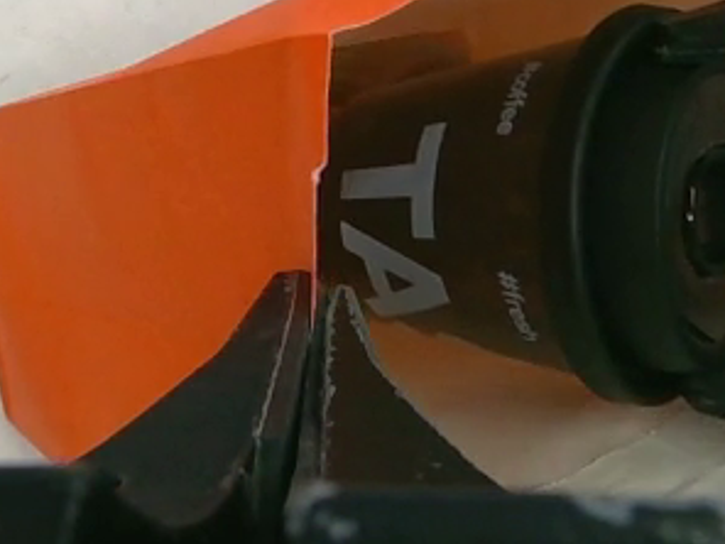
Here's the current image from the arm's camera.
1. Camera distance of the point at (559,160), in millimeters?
195 millimeters
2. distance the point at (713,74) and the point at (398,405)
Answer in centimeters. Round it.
14 centimeters
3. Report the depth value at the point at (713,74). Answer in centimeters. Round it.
20 centimeters
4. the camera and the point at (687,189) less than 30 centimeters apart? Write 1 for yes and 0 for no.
1
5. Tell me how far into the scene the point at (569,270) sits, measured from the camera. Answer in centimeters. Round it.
20 centimeters
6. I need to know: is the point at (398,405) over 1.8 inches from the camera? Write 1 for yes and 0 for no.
1
